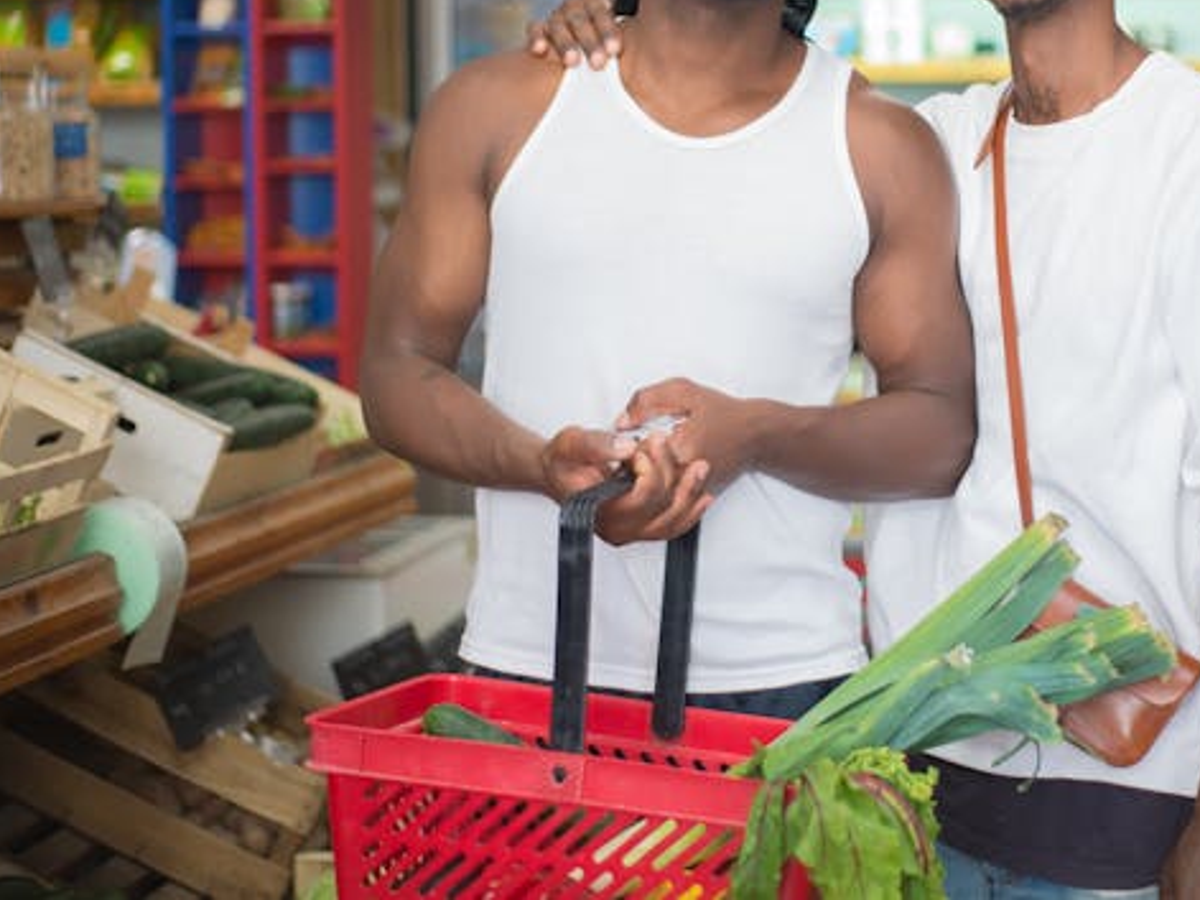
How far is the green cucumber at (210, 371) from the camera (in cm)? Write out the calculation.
Edges: (170, 388), (257, 373)
Actual size ~ 15.3 cm
Size in pixels = sqrt((257 - 170)**2 + (388 - 373)**2) = 88 px
Focal length ~ 2280 px
Distance = focal length * actual size / size in pixels = 2280 * 15.3 / 88 = 396.4 cm
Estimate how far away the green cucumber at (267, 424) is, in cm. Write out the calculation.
Edges: (229, 435), (318, 417)
Actual size ~ 15.1 cm
Size in pixels = sqrt((318 - 229)**2 + (435 - 417)**2) = 91 px
Distance = focal length * actual size / size in pixels = 2280 * 15.1 / 91 = 378.3 cm
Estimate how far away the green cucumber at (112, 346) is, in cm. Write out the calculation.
Edges: (85, 357), (169, 333)
Actual size ~ 14.5 cm
Size in pixels = sqrt((169 - 85)**2 + (357 - 333)**2) = 87 px
Distance = focal length * actual size / size in pixels = 2280 * 14.5 / 87 = 380.0 cm
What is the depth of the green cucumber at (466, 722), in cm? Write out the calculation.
Edges: (421, 726), (520, 738)
Actual size ~ 7.2 cm
Size in pixels = sqrt((520 - 421)**2 + (738 - 726)**2) = 100 px
Distance = focal length * actual size / size in pixels = 2280 * 7.2 / 100 = 164.2 cm
